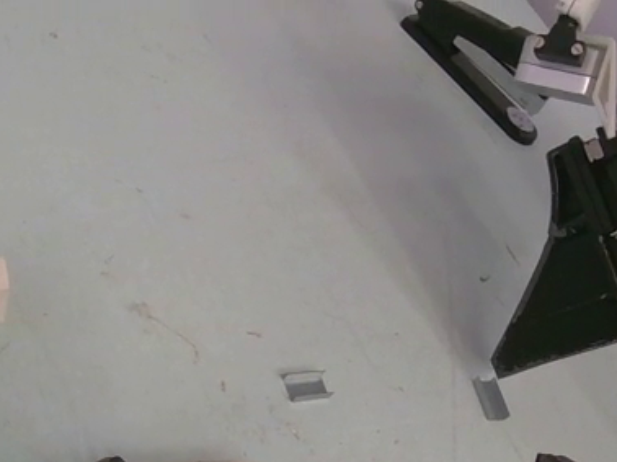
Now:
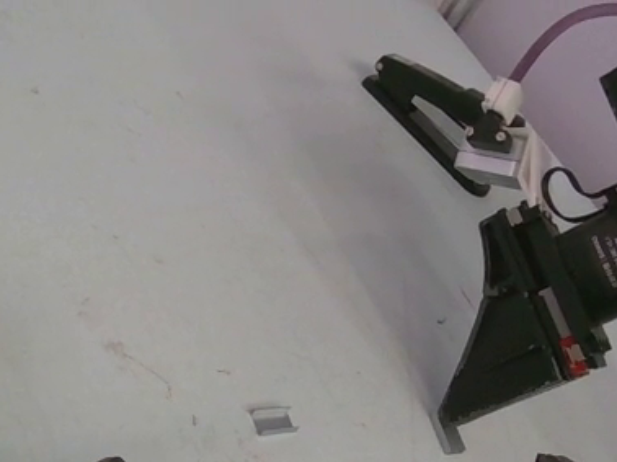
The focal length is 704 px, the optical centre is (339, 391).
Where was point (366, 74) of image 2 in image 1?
[405, 13]
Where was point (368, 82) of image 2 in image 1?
[406, 23]
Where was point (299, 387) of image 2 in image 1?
[334, 350]
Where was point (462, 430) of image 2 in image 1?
[509, 392]
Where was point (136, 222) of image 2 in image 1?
[161, 176]
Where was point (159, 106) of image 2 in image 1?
[184, 51]
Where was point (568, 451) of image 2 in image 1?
out of view
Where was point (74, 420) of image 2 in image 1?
[96, 386]
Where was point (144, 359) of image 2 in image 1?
[170, 322]
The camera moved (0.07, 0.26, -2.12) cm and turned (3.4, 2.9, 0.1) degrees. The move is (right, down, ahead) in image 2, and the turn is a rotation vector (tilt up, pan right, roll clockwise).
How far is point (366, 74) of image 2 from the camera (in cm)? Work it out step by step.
Same point in image 1: (405, 13)
Lens distortion: small
Without the rotation = (405, 13) rotated by (-3.4, -2.9, -0.1) degrees = (367, 66)
Shift in y = 66 - 74 = -8 px, too small to triangulate
Depth: about 65.8 cm
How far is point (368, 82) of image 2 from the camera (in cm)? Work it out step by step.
Same point in image 1: (406, 23)
Lens distortion: small
Without the rotation = (406, 23) rotated by (-3.4, -2.9, -0.1) degrees = (368, 76)
Shift in y = 76 - 82 = -6 px, too small to triangulate
Depth: about 63.9 cm
